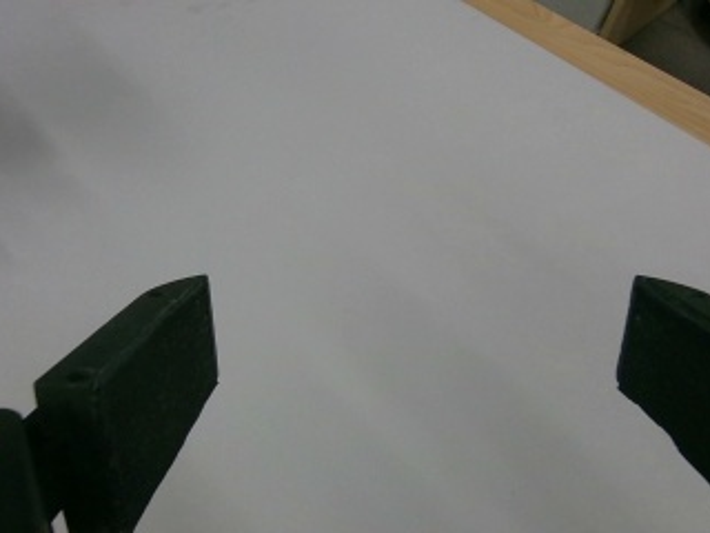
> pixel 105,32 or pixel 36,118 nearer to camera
Pixel 36,118 is nearer the lens.
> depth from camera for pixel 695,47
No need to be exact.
1418 mm, roughly.
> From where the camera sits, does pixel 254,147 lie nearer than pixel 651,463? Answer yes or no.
No.
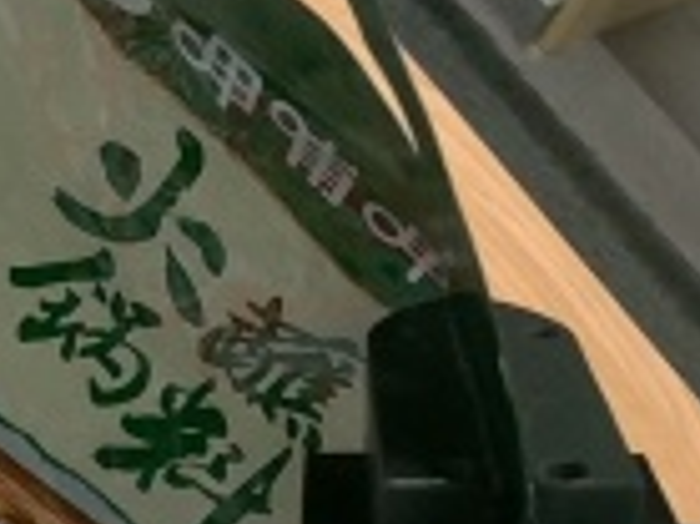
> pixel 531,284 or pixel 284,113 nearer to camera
Pixel 284,113 is nearer the lens.
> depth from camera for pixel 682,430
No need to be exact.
503 mm, roughly.
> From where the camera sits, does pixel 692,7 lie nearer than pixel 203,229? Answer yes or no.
No.
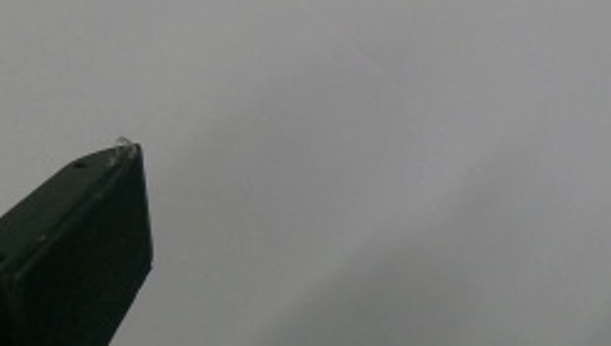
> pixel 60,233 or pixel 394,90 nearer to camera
Pixel 60,233 is nearer the lens.
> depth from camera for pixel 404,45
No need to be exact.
178 mm, roughly.
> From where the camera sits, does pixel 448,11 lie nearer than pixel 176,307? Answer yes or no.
No.
